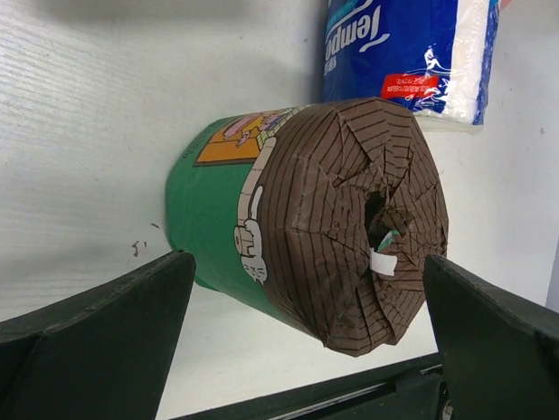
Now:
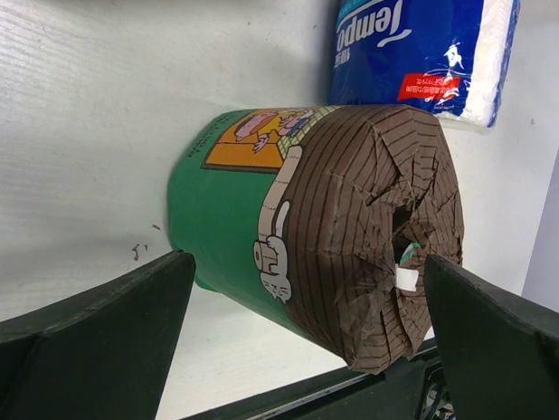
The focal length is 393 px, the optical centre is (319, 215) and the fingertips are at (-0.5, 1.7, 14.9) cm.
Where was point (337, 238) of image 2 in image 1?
[304, 216]
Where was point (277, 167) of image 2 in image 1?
[254, 157]
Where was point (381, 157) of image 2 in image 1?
[347, 142]
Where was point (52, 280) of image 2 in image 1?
[56, 285]
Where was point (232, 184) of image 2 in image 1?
[217, 177]
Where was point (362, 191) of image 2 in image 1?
[328, 173]
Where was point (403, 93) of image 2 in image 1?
[385, 93]
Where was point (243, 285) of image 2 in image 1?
[231, 274]
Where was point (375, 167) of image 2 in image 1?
[342, 151]
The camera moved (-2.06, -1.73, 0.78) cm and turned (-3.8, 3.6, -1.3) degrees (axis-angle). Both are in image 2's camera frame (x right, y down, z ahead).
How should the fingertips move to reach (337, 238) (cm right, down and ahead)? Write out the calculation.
Same point in image 1: (304, 216)
Lens distortion: small
Corrected for the turn = (304, 216) rotated by (3.8, -3.6, 1.3) degrees = (279, 189)
Parallax in x = 279 - 337 = -58 px
Pixels from centre = 279 - 319 = -40 px
Depth = (focal length * move right - pixels from centre * move ahead) / parallax = (393 * (-2.06) - (-40) * 0.78) / (-58) = (-809.58 - (-31.2)) / (-58) = -778.38 / (-58) = 13.4 cm
Right of the camera = (x - centre x) * depth / focal length = (337 - 319) * 13.4 / 393 = 0.6 cm
Down from the camera = (y - centre y) * depth / focal length = (238 - 215) * 13.4 / 393 = 0.8 cm
Offset = (right, down, depth) - fingertips = (0.6, 0.8, 13.4) - (-0.5, 1.7, 14.9) = (1.1, -0.9, -1.5) cm
Between the fingers? maybe
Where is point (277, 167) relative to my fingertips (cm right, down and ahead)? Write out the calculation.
Same point in image 1: (254, 157)
Lens distortion: small
Corrected for the turn = (254, 157) rotated by (3.8, -3.6, 1.3) degrees = (229, 127)
Parallax in x = 229 - 277 = -48 px
Pixels from centre = 229 - 319 = -90 px
Depth = (focal length * move right - pixels from centre * move ahead) / parallax = (393 * (-2.06) - (-90) * 0.78) / (-48) = (-809.58 - (-70.2)) / (-48) = -739.38 / (-48) = 15.4 cm
Right of the camera = (x - centre x) * depth / focal length = (277 - 319) * 15.4 / 393 = -1.6 cm
Down from the camera = (y - centre y) * depth / focal length = (167 - 215) * 15.4 / 393 = -1.9 cm
Offset = (right, down, depth) - fingertips = (-1.6, -1.9, 15.4) - (-0.5, 1.7, 14.9) = (-1.1, -3.6, 0.5) cm
Between the fingers? no
